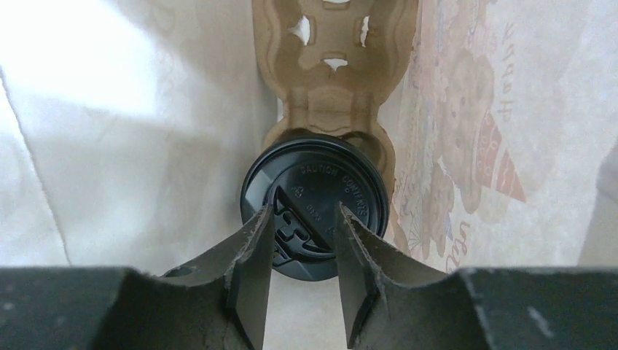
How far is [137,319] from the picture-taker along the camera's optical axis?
1.59 inches

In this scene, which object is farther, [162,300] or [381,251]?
[381,251]

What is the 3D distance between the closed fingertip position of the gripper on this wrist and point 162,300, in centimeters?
10.8

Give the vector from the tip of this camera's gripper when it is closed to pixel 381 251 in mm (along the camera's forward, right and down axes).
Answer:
(-60, 23, 5)

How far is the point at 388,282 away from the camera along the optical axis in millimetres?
61

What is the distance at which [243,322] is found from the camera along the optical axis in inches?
3.39

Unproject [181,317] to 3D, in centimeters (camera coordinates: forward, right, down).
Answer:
(4.9, -2.0, 2.2)

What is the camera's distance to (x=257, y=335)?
4.35 inches

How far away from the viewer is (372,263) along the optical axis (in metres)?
0.081

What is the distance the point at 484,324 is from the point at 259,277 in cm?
9.2

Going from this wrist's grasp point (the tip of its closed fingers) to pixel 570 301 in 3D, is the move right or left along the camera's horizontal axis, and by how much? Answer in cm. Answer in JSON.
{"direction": "right", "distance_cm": 2.8}

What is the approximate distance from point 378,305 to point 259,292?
0.057 metres

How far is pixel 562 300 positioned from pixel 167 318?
5.0 cm

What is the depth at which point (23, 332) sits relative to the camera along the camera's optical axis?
0.030 metres

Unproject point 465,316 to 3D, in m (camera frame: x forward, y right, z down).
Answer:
(0.038, 0.019, 0.017)

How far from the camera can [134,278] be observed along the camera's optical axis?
39 mm

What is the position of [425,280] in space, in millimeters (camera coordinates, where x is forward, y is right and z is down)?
(66, 25, 22)

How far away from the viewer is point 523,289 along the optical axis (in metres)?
0.032

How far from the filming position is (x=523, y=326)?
3.0 centimetres
